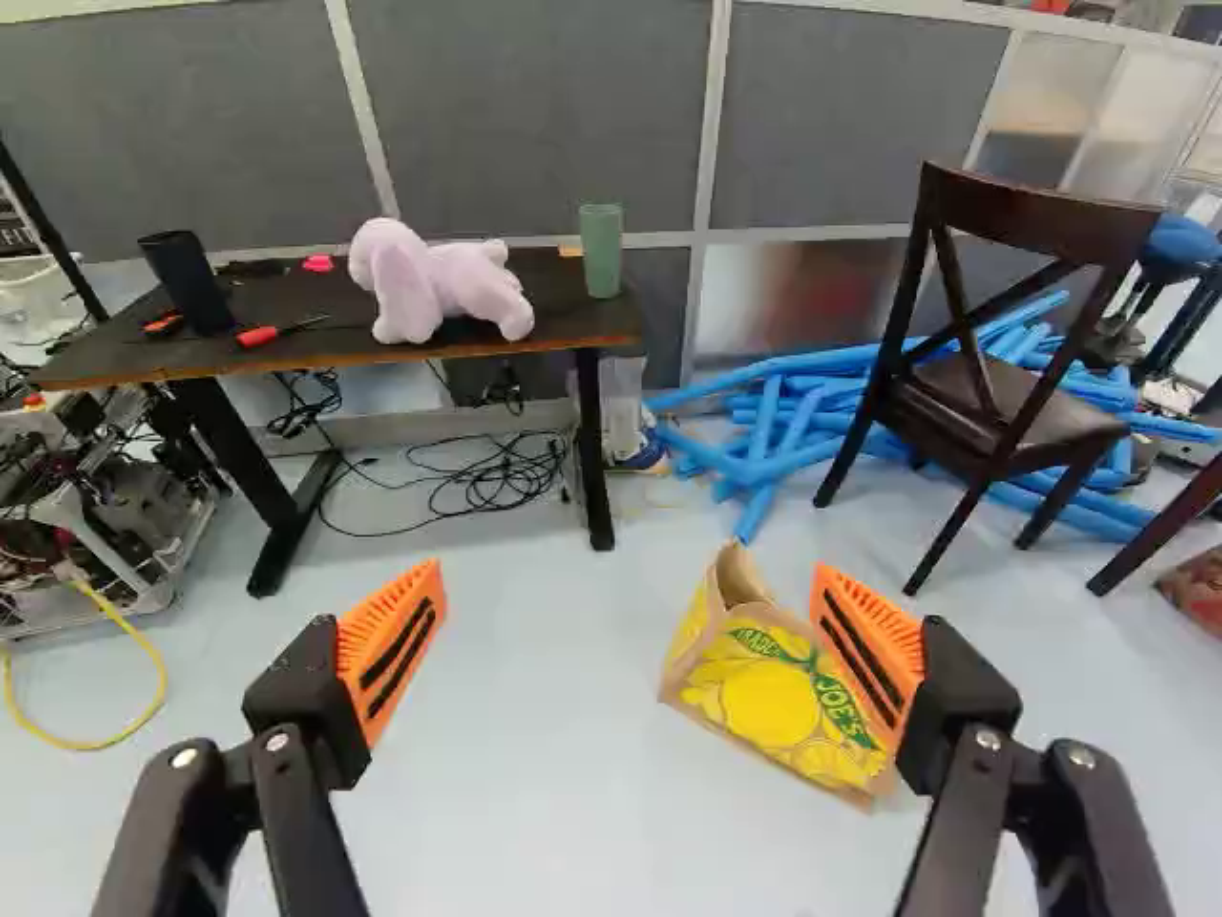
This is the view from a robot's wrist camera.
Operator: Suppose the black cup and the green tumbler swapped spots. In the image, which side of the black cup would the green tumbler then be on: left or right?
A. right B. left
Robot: B. left
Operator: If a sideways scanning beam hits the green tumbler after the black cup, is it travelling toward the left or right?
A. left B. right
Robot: B. right
